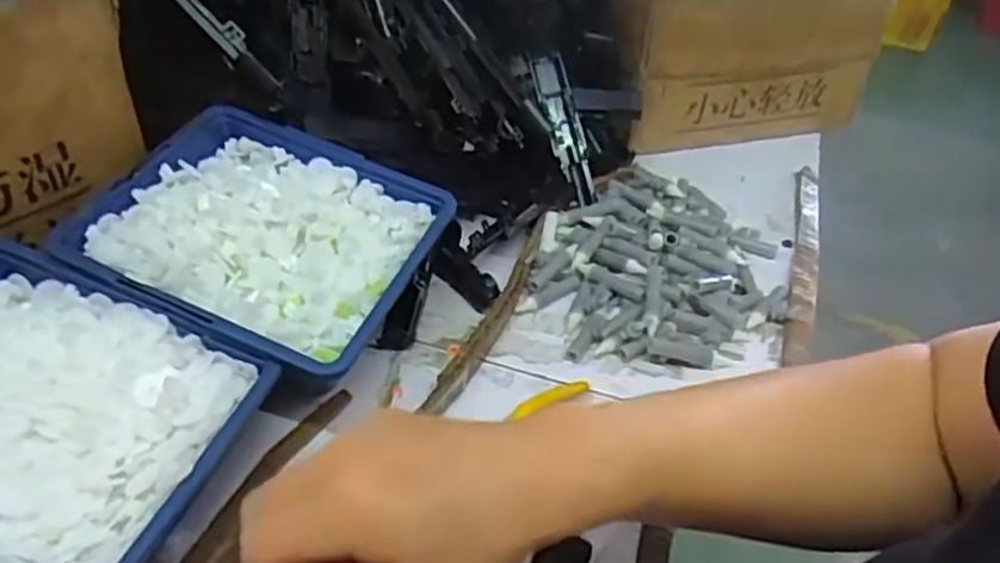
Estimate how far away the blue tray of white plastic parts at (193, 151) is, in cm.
42.3
